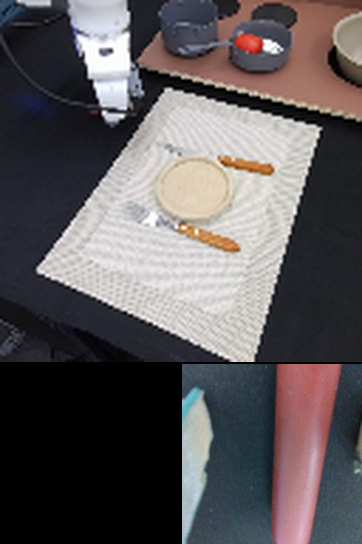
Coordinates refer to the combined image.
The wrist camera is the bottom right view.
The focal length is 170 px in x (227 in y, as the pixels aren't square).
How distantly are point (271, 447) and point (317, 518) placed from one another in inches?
2.19

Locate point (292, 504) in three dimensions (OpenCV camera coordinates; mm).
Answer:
(10, 17, 83)

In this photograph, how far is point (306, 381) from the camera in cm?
5.7

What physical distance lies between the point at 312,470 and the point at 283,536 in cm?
3.6

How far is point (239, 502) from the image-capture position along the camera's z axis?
0.109m

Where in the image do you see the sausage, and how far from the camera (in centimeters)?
(298, 449), 6.9 centimeters

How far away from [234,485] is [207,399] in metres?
0.040

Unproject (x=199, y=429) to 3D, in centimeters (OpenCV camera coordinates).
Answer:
(-3.2, -0.9, 7.8)

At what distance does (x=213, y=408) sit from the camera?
0.270 feet

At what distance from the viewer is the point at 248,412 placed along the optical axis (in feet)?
0.275

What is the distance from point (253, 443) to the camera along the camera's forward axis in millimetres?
91

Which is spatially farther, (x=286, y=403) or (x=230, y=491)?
(x=230, y=491)

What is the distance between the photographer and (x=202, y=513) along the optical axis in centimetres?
11.1

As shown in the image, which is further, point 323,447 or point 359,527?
point 359,527

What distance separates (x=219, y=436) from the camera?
0.089m

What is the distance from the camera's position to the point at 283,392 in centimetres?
6.3

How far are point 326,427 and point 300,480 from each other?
2.0 cm
